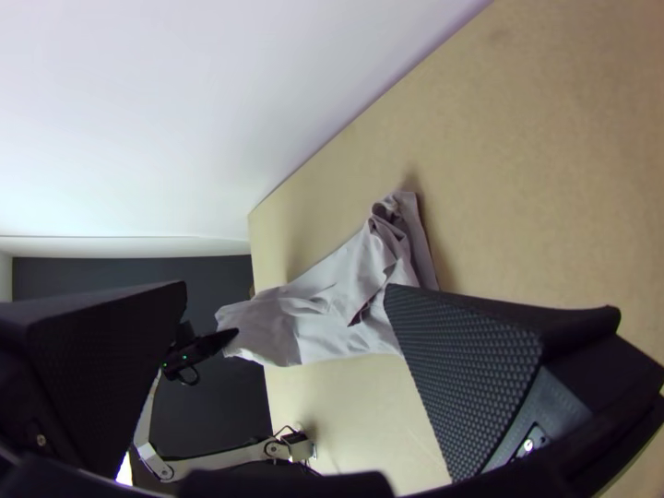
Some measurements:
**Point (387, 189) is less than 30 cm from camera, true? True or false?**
false

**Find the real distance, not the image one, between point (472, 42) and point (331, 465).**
roughly 81.8 cm

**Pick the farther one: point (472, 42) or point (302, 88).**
point (302, 88)

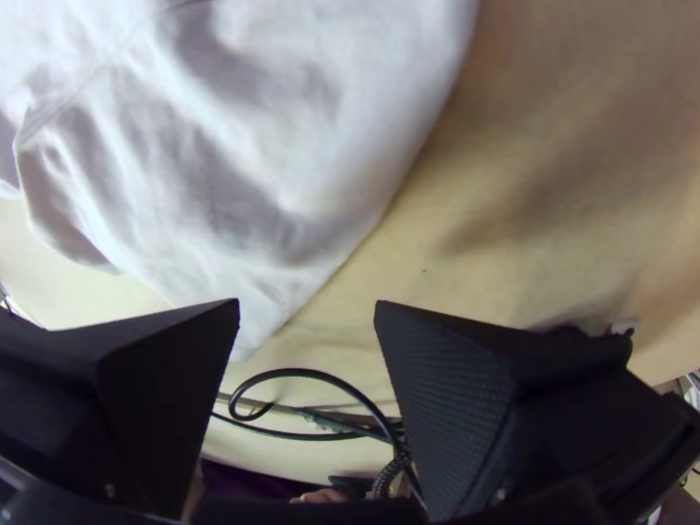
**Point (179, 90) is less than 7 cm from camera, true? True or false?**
false

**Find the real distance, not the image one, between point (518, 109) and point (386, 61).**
roughly 4.3 cm

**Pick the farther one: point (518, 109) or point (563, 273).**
point (563, 273)

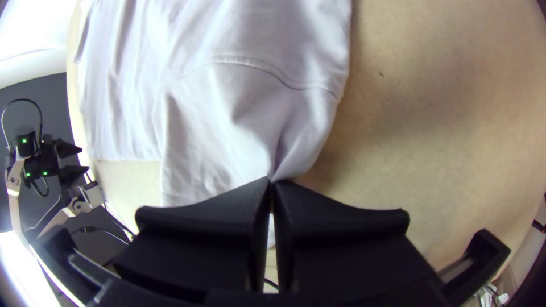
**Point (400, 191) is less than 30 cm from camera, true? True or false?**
true

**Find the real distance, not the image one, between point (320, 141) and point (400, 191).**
roughly 7.4 cm

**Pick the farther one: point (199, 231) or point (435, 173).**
point (435, 173)

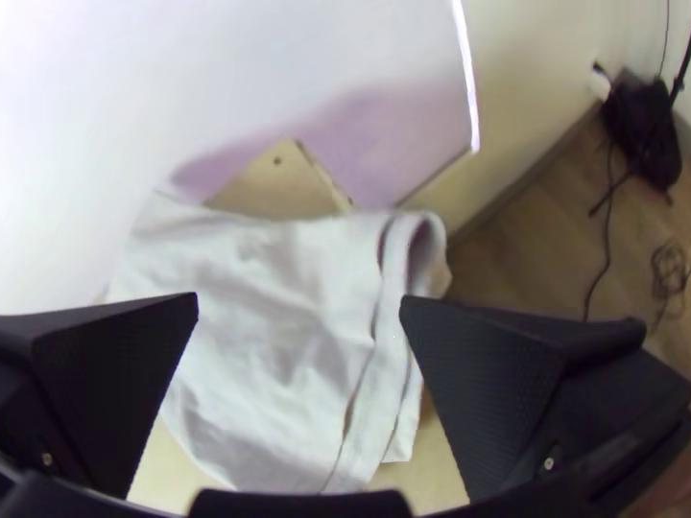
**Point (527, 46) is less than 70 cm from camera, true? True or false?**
true

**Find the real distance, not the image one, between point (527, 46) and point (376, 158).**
roughly 37.2 cm

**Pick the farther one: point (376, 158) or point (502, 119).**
point (502, 119)

